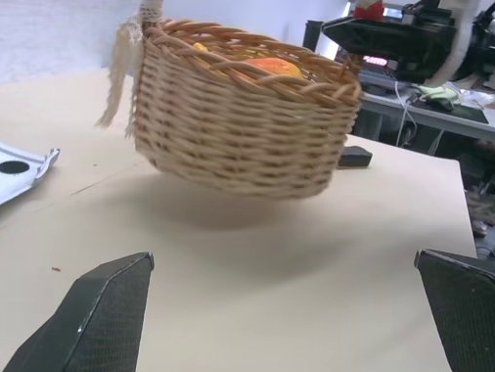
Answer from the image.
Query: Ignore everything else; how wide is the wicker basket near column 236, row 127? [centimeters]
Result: Probably around 17.8 centimeters.
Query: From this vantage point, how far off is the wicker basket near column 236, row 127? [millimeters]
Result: Roughly 286 millimeters from the viewpoint.
